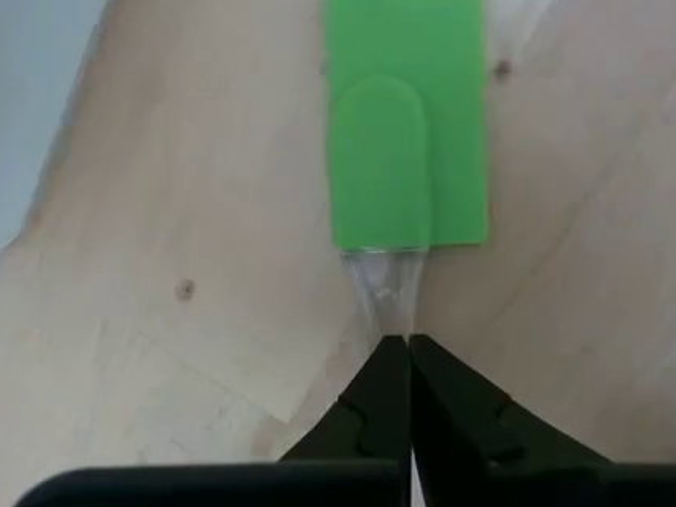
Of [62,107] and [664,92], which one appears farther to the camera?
[62,107]

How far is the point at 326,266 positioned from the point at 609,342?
0.063 meters

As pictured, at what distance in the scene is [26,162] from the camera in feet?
0.390

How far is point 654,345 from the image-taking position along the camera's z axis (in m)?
0.106

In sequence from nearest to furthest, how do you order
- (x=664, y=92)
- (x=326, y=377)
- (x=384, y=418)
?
1. (x=384, y=418)
2. (x=664, y=92)
3. (x=326, y=377)

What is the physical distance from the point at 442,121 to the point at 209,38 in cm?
5.4

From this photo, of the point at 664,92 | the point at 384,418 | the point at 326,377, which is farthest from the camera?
the point at 326,377

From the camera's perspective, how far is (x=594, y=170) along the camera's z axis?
0.102 m

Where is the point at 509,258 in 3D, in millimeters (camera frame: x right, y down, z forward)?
(36, 1, 108)

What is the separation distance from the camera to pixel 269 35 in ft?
0.361

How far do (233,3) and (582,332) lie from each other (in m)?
0.102

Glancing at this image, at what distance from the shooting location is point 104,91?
119 millimetres

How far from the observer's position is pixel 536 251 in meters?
0.107

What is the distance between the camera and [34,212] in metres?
0.127

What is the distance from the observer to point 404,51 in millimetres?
99

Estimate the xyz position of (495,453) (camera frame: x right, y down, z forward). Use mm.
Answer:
(18, 23, 59)

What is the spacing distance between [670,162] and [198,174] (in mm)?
99

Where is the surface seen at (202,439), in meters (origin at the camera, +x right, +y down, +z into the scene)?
(-0.034, 0.047, 0.130)

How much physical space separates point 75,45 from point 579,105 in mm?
108

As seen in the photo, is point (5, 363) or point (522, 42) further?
point (5, 363)

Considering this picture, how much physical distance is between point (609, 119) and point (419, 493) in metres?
0.091

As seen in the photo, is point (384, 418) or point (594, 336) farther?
point (594, 336)

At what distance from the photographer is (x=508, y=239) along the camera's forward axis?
10.8 centimetres
